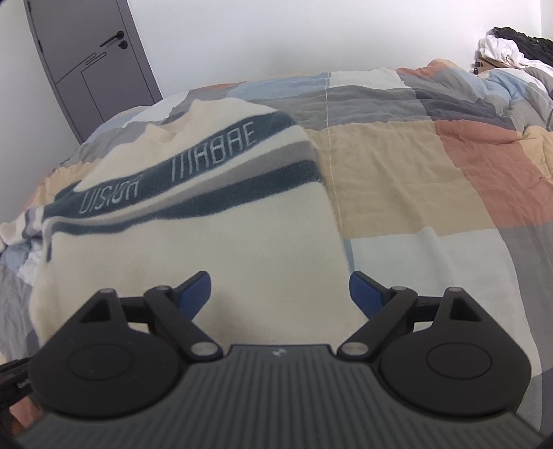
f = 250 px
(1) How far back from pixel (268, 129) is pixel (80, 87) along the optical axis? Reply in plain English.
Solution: The depth gap between pixel (268, 129) and the farther pixel (80, 87) is 31.2 inches.
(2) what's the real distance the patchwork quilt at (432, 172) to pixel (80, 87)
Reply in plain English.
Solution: The segment joining the patchwork quilt at (432, 172) and pixel (80, 87) has a length of 73.0 inches.
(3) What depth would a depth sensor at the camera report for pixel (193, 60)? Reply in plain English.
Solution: In this image, the depth of pixel (193, 60) is roughly 40.5 inches.
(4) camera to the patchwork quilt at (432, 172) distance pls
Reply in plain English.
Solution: The estimated depth of the patchwork quilt at (432, 172) from the camera is 11.2 inches.
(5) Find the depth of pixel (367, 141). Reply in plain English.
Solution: The range from the camera to pixel (367, 141) is 13.8 inches.
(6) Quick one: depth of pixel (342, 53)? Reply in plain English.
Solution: Relative to the camera, pixel (342, 53) sits at a depth of 37.2 inches.
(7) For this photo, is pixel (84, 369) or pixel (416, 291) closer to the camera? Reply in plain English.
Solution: Depth-wise, of pixel (84, 369) and pixel (416, 291), the nearer is pixel (84, 369).
